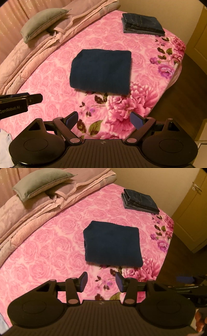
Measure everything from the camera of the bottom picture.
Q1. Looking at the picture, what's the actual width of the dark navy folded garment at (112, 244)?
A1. 11.5 in

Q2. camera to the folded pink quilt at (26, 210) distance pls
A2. 16.0 in

